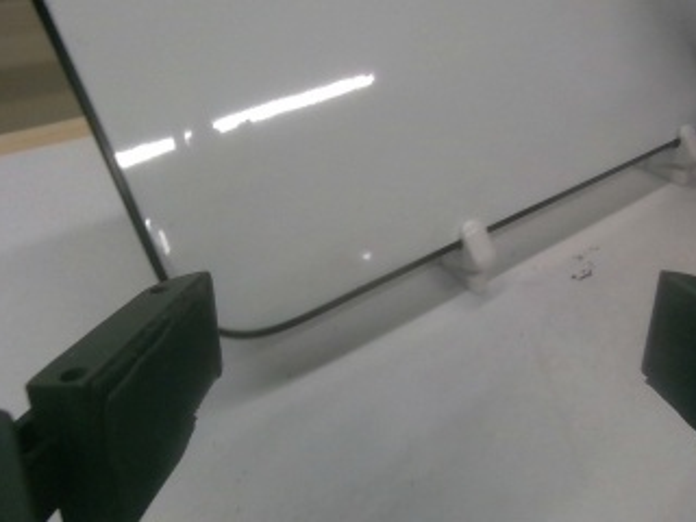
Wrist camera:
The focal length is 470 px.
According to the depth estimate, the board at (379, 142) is 20 cm from the camera.
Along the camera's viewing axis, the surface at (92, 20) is 17 cm out.
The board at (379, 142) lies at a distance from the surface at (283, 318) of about 8 cm.
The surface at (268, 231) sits 18 cm from the camera.
